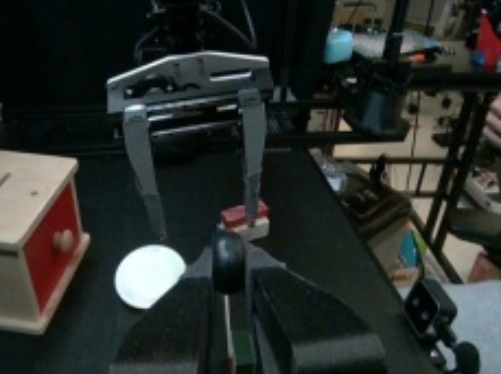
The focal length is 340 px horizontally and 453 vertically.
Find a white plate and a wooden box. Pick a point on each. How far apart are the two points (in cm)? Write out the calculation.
White plate: at (145, 274), depth ≈ 48.1 cm
Wooden box: at (14, 239), depth ≈ 35.5 cm
Offset across the image ≈ 12.2 cm
Depth offset = 48.1 − 35.5 = 12.6 cm
Straight-line distance = √(offset across the image² + depth offset²) = √(12.2² + 12.6²) = 17.5 cm
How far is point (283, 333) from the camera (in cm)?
8.1
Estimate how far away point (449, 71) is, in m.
1.094
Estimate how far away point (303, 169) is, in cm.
71.5
